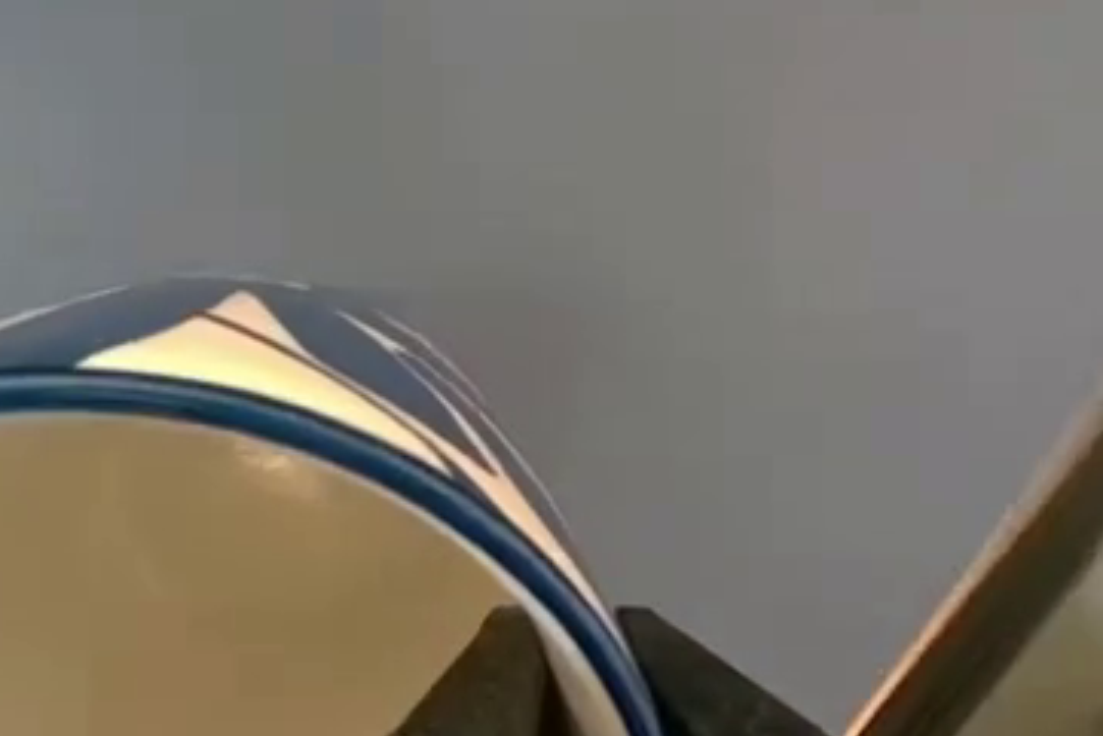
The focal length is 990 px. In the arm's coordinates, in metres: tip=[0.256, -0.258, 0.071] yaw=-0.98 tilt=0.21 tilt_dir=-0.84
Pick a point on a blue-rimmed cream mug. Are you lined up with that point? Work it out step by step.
Blue-rimmed cream mug: pixel (84, 682)
Spot straight below the gripper: (463, 459)
Error right in the image ≈ -0.055 m
Error up in the image ≈ -0.007 m
Image right, in the arm's axes = (cos(yaw), sin(yaw)) = (cos(-0.98), sin(-0.98)) = (0.557, -0.830)
Image up, in the arm's axes = (-sin(yaw), cos(yaw)) = (0.830, 0.557)
Move = error right × image right + error up × image up = -0.055 × (0.557, -0.830) + (-0.007) × (0.830, 0.557) = (-0.036, 0.042) m
Goal = tip + move = (0.256, -0.258) + (-0.036, 0.042) = (0.220, -0.216) m
Length of the move = √((-0.036)² + 0.042²) = 0.055 m
Lined up (within 0.02 m)? 0.055 ≥ 0.02, so no
